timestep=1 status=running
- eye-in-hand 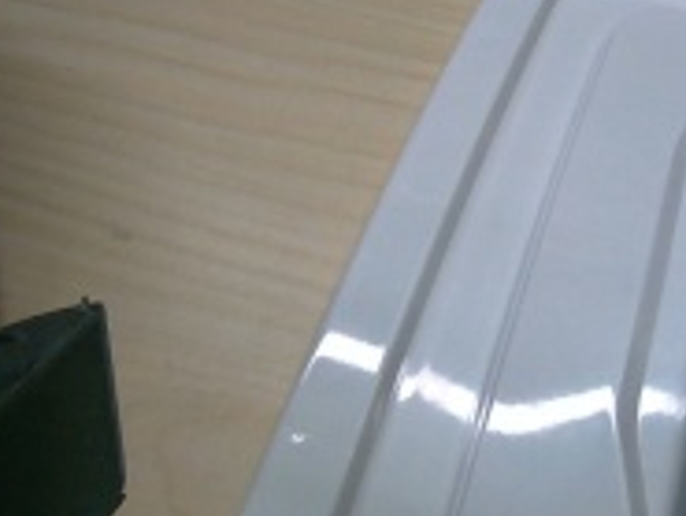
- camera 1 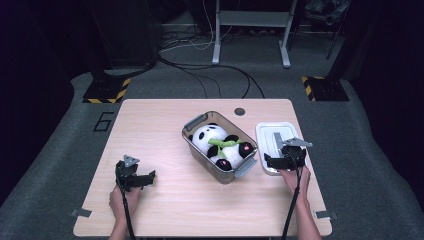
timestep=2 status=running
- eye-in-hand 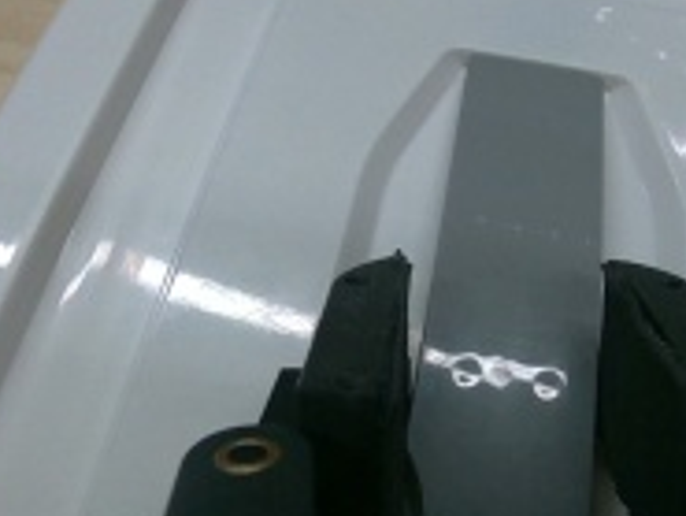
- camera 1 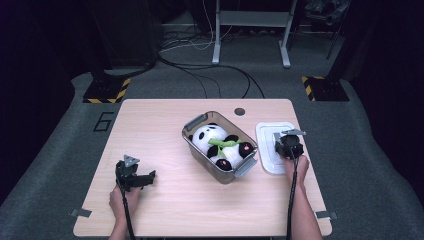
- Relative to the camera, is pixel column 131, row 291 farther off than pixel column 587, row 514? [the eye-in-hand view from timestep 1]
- yes
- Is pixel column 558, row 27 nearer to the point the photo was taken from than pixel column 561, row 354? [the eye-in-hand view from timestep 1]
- no
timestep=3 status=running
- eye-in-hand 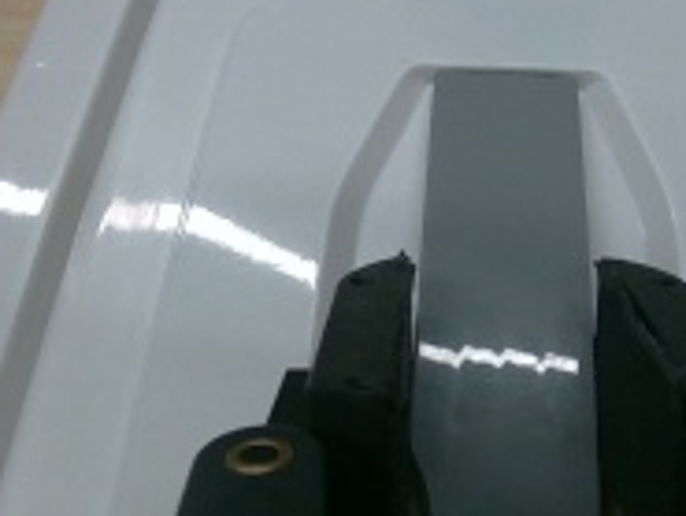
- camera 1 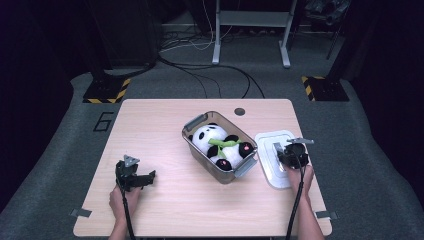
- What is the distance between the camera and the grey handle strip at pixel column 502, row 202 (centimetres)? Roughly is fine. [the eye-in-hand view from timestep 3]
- 11 cm
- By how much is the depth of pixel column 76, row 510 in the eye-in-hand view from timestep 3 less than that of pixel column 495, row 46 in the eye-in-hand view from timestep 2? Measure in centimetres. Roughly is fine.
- 3 cm
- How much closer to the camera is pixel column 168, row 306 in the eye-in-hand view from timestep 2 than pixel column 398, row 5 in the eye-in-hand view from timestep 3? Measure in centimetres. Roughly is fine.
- 3 cm
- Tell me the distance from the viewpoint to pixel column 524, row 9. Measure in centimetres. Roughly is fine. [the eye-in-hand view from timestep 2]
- 15 cm
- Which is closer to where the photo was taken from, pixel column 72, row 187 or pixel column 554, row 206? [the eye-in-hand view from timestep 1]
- pixel column 554, row 206
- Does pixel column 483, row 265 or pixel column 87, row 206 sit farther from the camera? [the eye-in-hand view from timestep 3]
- pixel column 87, row 206
